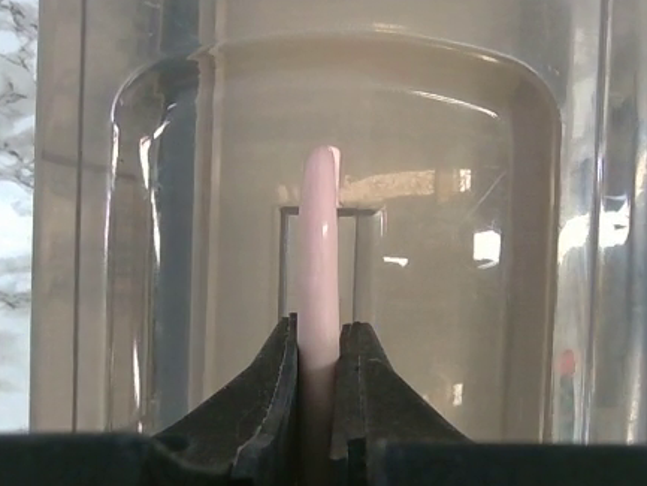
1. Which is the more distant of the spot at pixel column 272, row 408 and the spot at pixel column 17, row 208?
the spot at pixel column 17, row 208
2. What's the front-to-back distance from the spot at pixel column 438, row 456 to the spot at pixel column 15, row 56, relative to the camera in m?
approximately 0.341 m
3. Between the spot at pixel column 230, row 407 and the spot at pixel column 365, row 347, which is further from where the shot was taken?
the spot at pixel column 365, row 347
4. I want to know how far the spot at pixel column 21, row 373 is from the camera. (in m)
approximately 0.374 m
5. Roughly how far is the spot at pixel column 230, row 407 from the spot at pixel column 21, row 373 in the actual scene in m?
approximately 0.340 m
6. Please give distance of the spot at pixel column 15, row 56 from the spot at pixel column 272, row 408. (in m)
approximately 0.367 m
